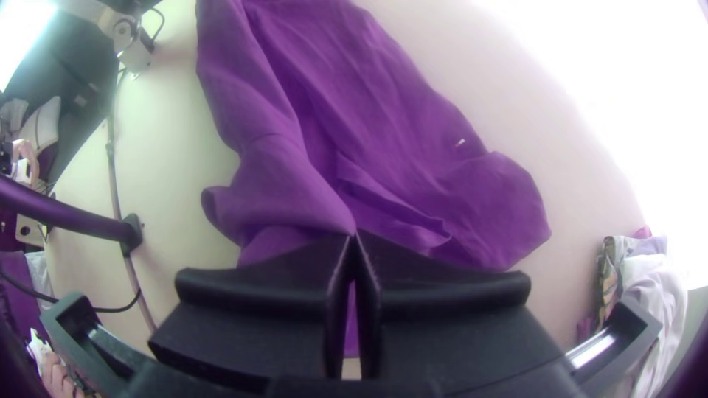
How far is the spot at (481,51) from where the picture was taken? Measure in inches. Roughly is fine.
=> about 13 in
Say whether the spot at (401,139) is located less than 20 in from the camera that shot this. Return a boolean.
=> true
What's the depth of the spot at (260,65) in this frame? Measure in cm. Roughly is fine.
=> about 17 cm
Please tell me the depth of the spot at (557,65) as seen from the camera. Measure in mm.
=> about 332 mm
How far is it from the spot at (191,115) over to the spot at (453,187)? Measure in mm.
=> about 331 mm
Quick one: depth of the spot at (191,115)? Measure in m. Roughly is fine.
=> about 0.29 m
